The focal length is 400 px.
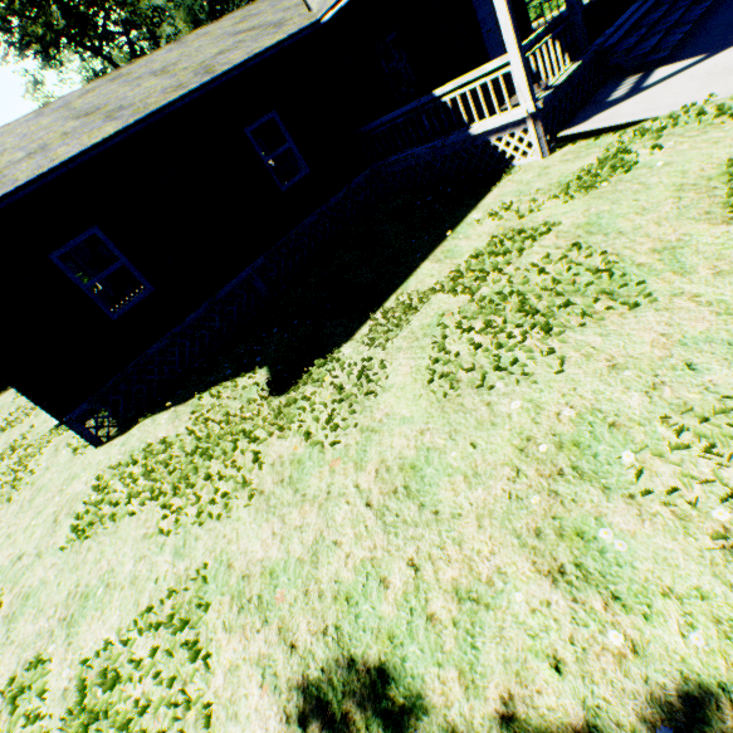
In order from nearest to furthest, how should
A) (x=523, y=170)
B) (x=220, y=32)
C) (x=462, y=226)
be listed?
(x=462, y=226) → (x=523, y=170) → (x=220, y=32)

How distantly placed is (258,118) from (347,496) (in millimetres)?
9288

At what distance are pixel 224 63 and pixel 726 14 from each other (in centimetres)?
1099

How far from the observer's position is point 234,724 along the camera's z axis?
2969 millimetres

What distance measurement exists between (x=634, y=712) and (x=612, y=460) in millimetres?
1465

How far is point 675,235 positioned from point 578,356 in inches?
76.3

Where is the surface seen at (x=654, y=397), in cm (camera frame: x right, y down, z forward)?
(225, 24, 322)

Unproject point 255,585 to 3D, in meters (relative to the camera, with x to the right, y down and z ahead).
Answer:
(-1.02, 2.01, 3.75)

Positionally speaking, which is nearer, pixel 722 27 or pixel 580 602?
pixel 580 602

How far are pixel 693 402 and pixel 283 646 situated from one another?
3.62m

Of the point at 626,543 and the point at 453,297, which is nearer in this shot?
the point at 626,543

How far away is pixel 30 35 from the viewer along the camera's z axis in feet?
88.4

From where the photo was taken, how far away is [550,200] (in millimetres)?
6573

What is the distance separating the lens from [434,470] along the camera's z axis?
3.71 metres

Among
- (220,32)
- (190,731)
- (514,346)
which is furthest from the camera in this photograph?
(220,32)

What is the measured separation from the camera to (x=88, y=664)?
3998 mm

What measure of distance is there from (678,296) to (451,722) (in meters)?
3.88

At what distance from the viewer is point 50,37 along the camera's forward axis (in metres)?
24.8

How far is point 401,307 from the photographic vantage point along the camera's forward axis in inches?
260

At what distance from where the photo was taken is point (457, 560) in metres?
3.07

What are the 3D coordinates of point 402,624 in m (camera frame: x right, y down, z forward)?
(0.26, 1.83, 2.94)

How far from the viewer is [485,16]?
44.8 feet

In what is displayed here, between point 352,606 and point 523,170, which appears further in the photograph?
point 523,170
